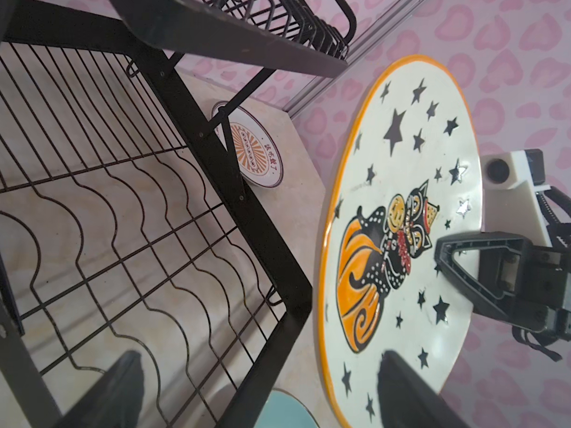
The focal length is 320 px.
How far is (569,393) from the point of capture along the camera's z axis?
645 mm

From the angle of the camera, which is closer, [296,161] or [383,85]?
[383,85]

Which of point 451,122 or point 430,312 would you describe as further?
point 430,312

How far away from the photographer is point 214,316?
1.132 feet

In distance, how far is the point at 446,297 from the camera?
10.63 inches

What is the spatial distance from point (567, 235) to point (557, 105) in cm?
45.3

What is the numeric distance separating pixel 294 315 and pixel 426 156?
267 mm

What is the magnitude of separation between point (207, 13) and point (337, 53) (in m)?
0.210

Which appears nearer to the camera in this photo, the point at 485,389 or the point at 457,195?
the point at 457,195

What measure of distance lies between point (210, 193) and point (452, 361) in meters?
0.312

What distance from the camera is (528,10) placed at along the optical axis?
0.628 m

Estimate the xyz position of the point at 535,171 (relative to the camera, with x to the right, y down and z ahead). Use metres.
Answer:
(0.218, -0.037, 0.296)

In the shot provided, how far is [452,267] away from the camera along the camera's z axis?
10.21 inches

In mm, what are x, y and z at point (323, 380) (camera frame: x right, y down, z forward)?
(17, 72, 156)

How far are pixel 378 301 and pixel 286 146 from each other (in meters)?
0.567

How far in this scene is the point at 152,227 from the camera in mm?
327

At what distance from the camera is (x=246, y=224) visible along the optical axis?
42.5 cm

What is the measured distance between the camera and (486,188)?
307 mm

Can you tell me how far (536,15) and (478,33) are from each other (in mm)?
90

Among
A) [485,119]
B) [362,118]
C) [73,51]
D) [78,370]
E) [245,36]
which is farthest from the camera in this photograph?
[485,119]

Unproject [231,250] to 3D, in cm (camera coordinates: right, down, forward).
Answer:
(-7.2, 4.3, 40.6)

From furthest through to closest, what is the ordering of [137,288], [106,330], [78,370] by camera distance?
[137,288] → [106,330] → [78,370]

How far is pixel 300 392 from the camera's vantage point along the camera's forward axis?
1.375ft
